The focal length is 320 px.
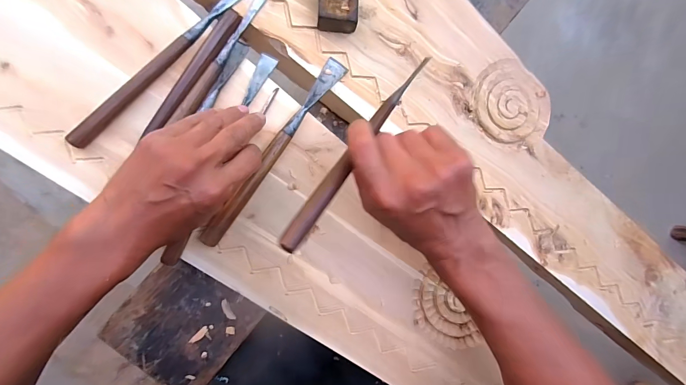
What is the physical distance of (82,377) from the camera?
0.869 m

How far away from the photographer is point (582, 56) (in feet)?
3.931

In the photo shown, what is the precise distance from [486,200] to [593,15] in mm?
1166

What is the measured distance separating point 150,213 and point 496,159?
0.388 metres

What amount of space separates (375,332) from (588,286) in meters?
0.300

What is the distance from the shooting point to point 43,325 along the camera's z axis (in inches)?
9.81

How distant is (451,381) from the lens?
39.5 centimetres

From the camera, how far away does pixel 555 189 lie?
1.398 ft

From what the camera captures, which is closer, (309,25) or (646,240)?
(309,25)

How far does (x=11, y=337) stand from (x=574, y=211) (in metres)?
0.586

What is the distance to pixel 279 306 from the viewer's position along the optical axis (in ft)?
1.201

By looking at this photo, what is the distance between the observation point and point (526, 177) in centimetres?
42.1

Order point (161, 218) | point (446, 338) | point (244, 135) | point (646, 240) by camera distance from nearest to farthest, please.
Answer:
point (161, 218) → point (244, 135) → point (446, 338) → point (646, 240)

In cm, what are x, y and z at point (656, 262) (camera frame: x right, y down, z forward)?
(43.9, 9.9, 45.4)

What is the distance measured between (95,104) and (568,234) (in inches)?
23.05

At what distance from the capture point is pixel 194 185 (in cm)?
26.2

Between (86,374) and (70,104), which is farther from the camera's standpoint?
(86,374)

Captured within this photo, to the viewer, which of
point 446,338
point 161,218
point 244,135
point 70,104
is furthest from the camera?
point 446,338

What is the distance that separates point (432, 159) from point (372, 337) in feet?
0.784

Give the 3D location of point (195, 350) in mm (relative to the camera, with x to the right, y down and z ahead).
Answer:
(-187, 201, 411)

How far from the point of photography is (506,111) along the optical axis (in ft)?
1.378

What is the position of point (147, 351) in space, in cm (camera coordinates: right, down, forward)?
(-24.2, 19.7, 40.2)
